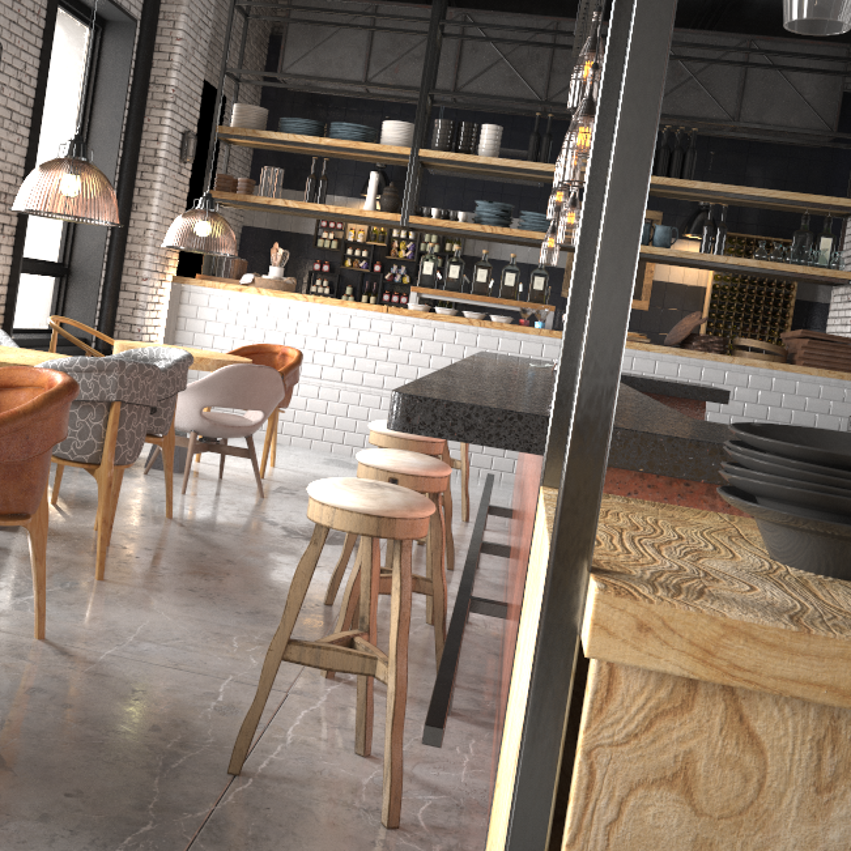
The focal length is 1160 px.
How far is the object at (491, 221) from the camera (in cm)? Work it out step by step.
Opposite edges: (474, 219), (512, 221)
Real size ≈ 34.9 cm
Size in the image = √((512 − 474)² + (221 − 219)²) = 38 px
Depth = focal length × real size ÷ size in the image = 1160 × 34.9 ÷ 38 = 1065.4 cm
